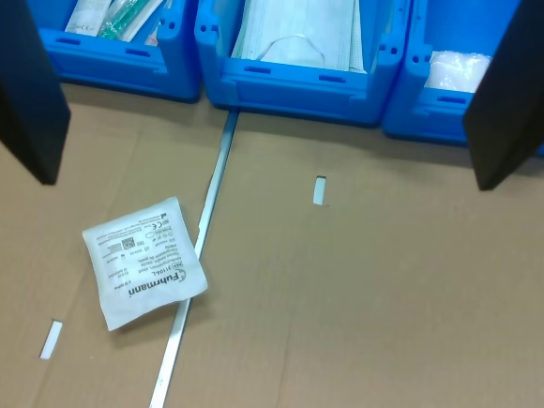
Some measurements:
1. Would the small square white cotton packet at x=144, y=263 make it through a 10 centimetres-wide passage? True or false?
true
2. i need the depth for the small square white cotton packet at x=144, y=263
40.9 centimetres
